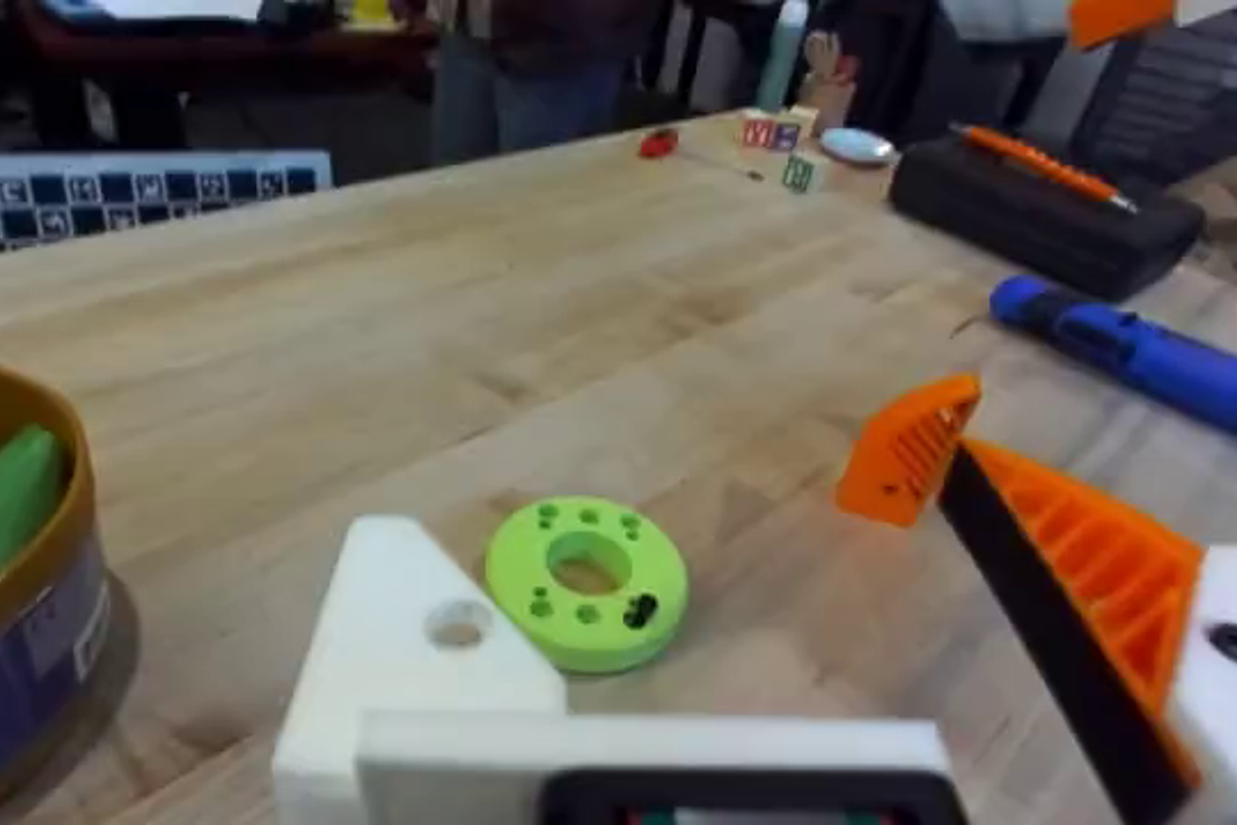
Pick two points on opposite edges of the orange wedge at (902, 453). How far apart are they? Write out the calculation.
Real span ≈ 8.1 cm
Edges: (874, 520), (934, 381)
Apparent span = √((934 − 874)² + (520 − 381)²) = 151 px
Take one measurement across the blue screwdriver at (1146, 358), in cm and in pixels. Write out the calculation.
Real span ≈ 4.8 cm
Edges: (1134, 389), (1160, 326)
Apparent span = √((1160 − 1134)² + (389 − 326)²) = 68 px
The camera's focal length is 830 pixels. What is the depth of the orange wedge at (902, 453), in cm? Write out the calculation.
Distance = focal length × real span / apparent span = 830 × 8.1 / 151 = 44.5 cm
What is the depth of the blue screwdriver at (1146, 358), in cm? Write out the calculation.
Distance = focal length × real span / apparent span = 830 × 4.8 / 68 = 58.6 cm
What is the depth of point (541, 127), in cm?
132.0
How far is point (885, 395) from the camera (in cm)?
54.8
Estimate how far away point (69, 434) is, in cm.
28.0
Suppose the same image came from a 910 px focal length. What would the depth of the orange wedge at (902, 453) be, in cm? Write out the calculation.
Distance = focal length × real span / apparent span = 910 × 8.1 / 151 = 48.8 cm
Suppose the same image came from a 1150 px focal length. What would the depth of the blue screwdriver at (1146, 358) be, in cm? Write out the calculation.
Distance = focal length × real span / apparent span = 1150 × 4.8 / 68 = 81.2 cm
